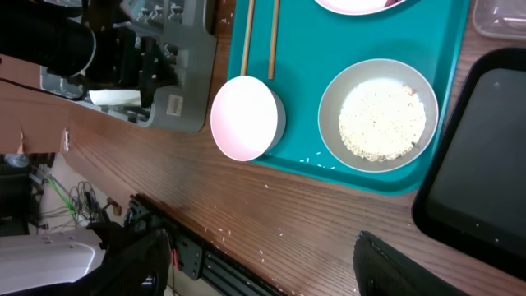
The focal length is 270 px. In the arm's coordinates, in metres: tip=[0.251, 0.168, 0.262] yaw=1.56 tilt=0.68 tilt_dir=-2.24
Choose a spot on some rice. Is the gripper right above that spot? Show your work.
Rice: pixel (382, 120)
Spot straight below the gripper: (376, 173)
Gap right in the picture: about 0.001 m
Gap up in the picture: about 0.059 m
Picture right, in the arm's axes = (cos(yaw), sin(yaw)) = (cos(1.56), sin(1.56)) = (0.011, 1.000)
Picture up, in the arm's axes = (-sin(yaw), cos(yaw)) = (-1.000, 0.011)
Move = gap right * picture right + gap up * picture up = 0.001 * (0.011, 1.000) + 0.059 * (-1.000, 0.011) = (-0.059, 0.002) m
New position = tip + move = (0.251, 0.168) + (-0.059, 0.002) = (0.192, 0.170) m
Distance to move = sqrt((-0.059)^2 + 0.002^2) = 0.059 m
Lined up (within 0.02 m)? 0.059 >= 0.02, so no
